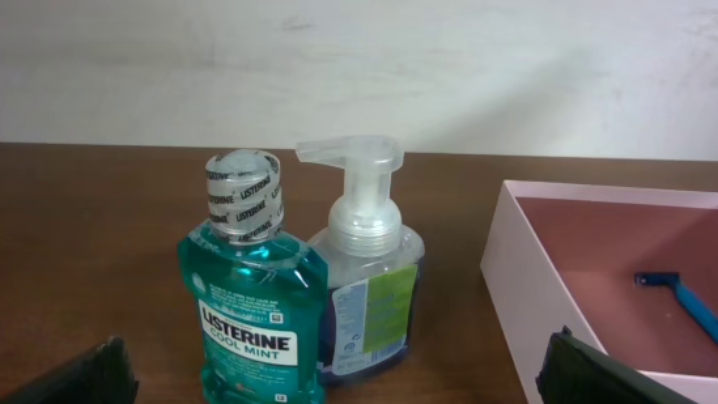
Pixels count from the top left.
Does this frame include the teal Listerine bottle? Reply YES or NO.
Answer:
YES.
Could you estimate how far the surface at (551, 383) is from the camera? No need to be exact.
Answer:
About 93 mm.
Is a pump soap bottle in the frame? Reply YES or NO.
Answer:
YES.
